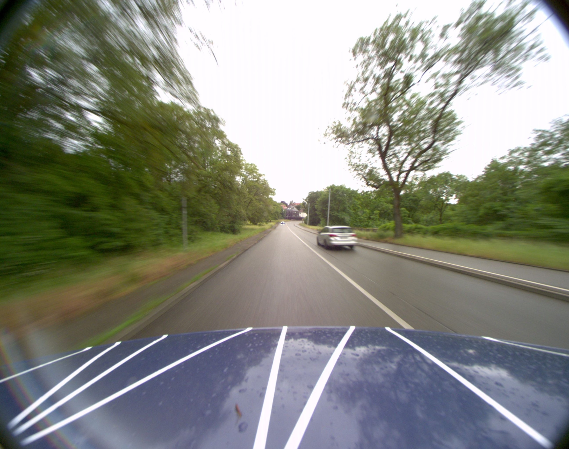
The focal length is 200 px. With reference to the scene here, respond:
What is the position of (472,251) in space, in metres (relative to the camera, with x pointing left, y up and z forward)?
(-8.48, -1.11, 9.08)

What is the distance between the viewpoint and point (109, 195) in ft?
25.5

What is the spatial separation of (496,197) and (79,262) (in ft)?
119

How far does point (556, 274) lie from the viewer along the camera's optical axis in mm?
5966

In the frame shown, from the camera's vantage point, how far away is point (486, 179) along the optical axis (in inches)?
1147

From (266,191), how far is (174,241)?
82.4 ft

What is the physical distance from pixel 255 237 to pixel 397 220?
13.2 metres

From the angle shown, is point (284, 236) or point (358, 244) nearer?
point (358, 244)

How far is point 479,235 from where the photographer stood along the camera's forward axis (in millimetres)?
13640

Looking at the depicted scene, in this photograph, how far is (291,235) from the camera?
90.7ft

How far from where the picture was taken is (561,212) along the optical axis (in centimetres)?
1268

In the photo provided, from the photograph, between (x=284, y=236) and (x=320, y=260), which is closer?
(x=320, y=260)

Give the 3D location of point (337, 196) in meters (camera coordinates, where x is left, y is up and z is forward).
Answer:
(-11.06, 6.36, 42.81)

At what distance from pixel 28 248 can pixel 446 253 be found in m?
15.2

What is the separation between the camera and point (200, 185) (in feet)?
42.4

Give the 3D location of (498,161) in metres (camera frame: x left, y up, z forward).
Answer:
(-33.18, 10.18, 31.10)

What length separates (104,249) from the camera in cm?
652

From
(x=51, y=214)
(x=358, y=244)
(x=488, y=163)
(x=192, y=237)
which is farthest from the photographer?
(x=488, y=163)

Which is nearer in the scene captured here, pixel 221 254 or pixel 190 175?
pixel 190 175

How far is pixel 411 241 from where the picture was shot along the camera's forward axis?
44.8ft

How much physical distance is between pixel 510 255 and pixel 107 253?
14858mm

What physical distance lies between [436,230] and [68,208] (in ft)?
72.2

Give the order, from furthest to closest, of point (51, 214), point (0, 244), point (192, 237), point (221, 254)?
point (192, 237) → point (221, 254) → point (51, 214) → point (0, 244)
